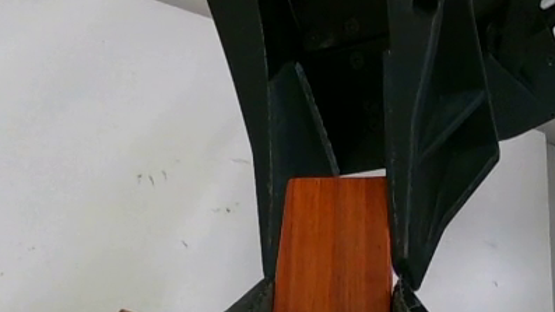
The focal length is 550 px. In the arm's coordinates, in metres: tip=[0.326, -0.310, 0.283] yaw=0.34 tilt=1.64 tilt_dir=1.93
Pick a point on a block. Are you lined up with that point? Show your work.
Block: pixel (333, 269)
Going straight down, the gripper lands at: (331, 290)
Error right in the image ≈ -0.001 m
Error up in the image ≈ -0.001 m
Image right, in the arm's axes = (cos(yaw), sin(yaw)) = (cos(0.34), sin(0.34)) = (0.943, 0.333)
Image up, in the arm's axes = (-sin(yaw), cos(yaw)) = (-0.333, 0.943)
Move = error right * image right + error up * image up = -0.001 * (0.943, 0.333) + (-0.001) * (-0.333, 0.943) = (-0.001, -0.001) m
Target = tip + move = (0.326, -0.310) + (-0.001, -0.001) = (0.325, -0.311) m
Distance to move = sqrt((-0.001)^2 + (-0.001)^2) = 0.001 m
Lined up (within 0.02 m)? 0.001 < 0.02, so yes
